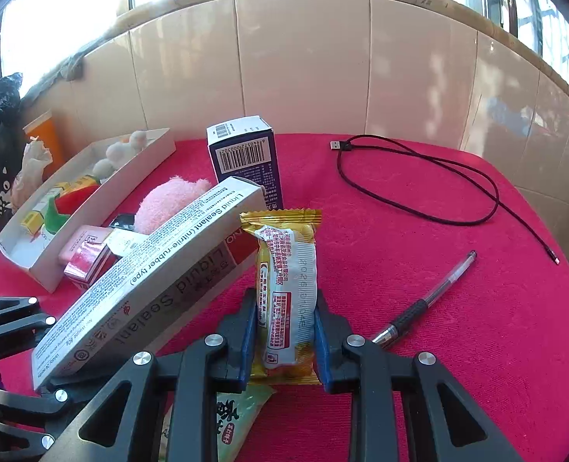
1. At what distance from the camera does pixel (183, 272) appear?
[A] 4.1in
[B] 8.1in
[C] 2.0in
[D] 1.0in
[A] 4.1in
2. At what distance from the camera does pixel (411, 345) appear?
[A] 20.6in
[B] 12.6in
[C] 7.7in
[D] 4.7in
[D] 4.7in
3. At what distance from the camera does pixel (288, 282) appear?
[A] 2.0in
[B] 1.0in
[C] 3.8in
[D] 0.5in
[C] 3.8in
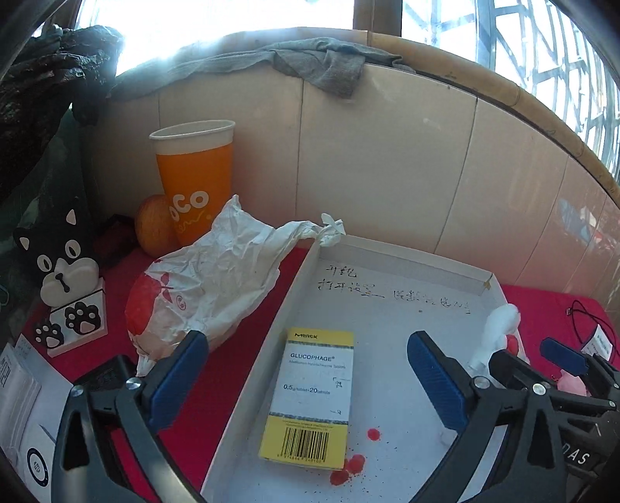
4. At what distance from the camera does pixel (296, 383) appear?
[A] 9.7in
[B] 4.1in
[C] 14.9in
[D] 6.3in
[D] 6.3in
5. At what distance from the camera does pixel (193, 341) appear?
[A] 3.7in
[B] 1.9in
[A] 3.7in
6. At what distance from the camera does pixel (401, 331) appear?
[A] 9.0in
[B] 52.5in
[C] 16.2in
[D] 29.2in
[A] 9.0in
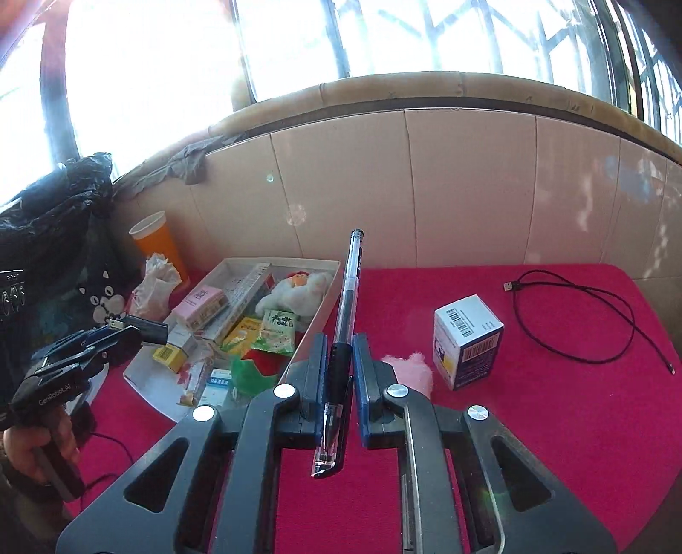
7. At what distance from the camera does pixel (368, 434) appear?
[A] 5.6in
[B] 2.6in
[B] 2.6in
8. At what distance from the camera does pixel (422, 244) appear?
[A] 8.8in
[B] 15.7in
[B] 15.7in
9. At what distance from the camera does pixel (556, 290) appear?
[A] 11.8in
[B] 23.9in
[A] 11.8in
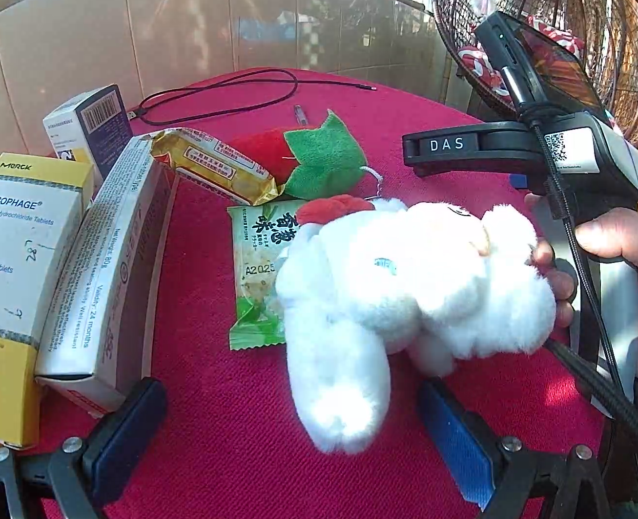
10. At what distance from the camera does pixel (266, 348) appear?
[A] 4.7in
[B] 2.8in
[A] 4.7in
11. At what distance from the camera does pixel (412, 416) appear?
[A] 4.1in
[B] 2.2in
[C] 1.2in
[A] 4.1in
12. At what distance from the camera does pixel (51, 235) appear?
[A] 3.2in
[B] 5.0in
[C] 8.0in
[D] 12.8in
[A] 3.2in
